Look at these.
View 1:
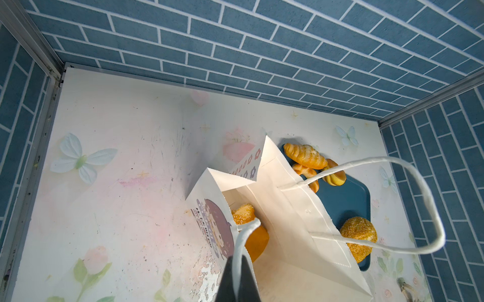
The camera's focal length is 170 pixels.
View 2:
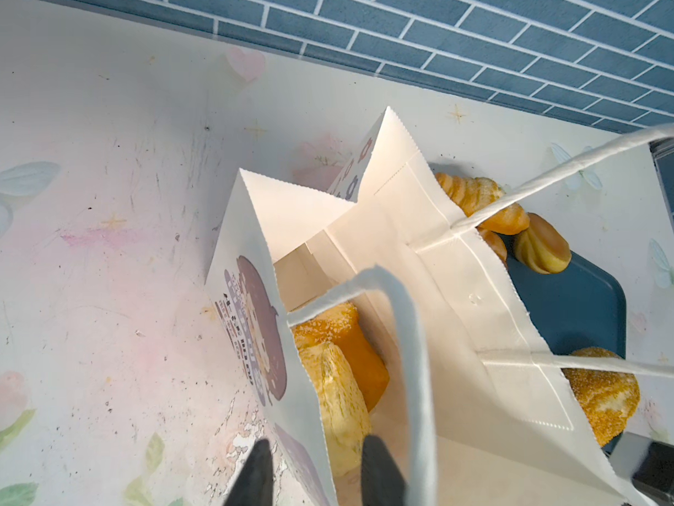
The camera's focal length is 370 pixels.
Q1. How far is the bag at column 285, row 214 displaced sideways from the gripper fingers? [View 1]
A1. Right: 8.3 centimeters

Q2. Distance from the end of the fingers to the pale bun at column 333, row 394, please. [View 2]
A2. ~16.3 centimeters

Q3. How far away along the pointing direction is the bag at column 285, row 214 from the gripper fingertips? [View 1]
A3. ~15.0 centimeters

